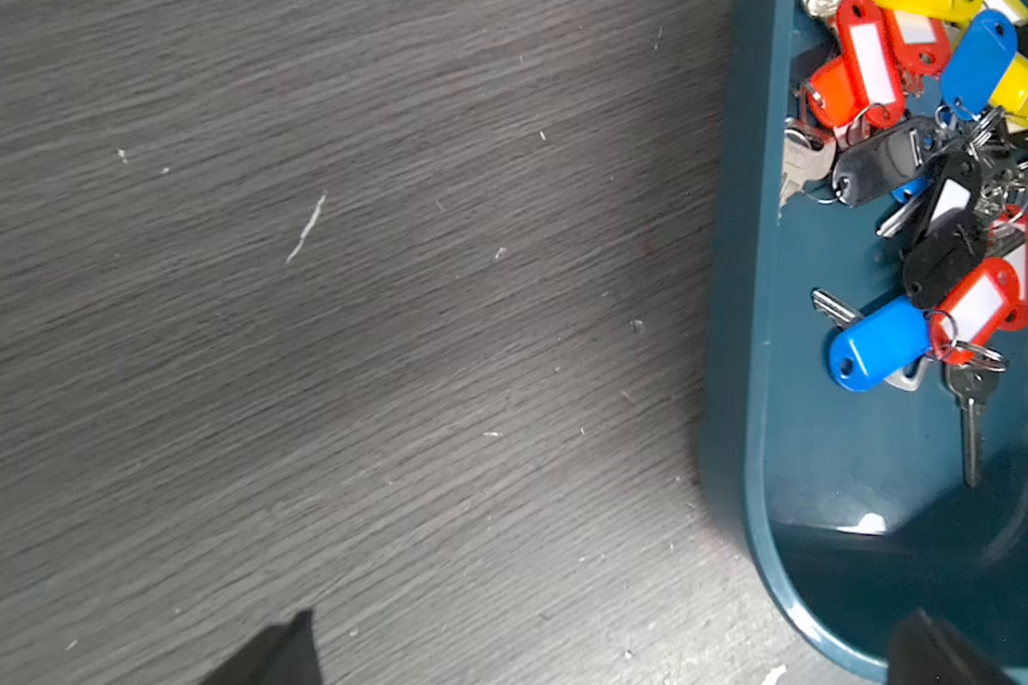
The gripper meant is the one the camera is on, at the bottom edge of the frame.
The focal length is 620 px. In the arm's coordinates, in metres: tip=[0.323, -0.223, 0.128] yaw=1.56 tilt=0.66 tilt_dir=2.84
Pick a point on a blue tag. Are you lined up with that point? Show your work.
Blue tag: pixel (981, 60)
Where the gripper would land if lowered straight down: (512, 532)
Gap right in the picture: about 0.174 m
Gap up in the picture: about 0.162 m
Picture right, in the arm's axes = (cos(yaw), sin(yaw)) = (cos(1.56), sin(1.56)) = (0.011, 1.000)
Picture up, in the arm's axes = (-sin(yaw), cos(yaw)) = (-1.000, 0.011)
Move = gap right * picture right + gap up * picture up = 0.174 * (0.011, 1.000) + 0.162 * (-1.000, 0.011) = (-0.160, 0.176) m
Goal = tip + move = (0.323, -0.223) + (-0.160, 0.176) = (0.163, -0.047) m
Distance to move = sqrt((-0.160)^2 + 0.176^2) = 0.238 m
Lined up (within 0.02 m)? 0.238 >= 0.02, so no
